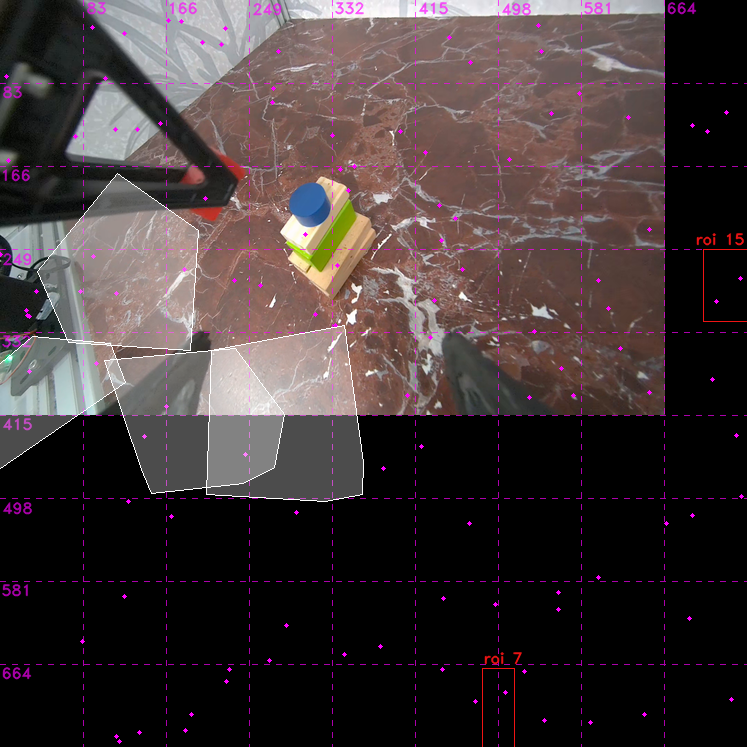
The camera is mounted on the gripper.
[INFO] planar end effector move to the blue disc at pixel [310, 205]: 8 mm left, 10 mm up.
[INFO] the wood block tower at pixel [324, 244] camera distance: 198 mm.
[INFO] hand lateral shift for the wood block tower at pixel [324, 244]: 3 mm right.
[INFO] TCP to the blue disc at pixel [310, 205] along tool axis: 98 mm.
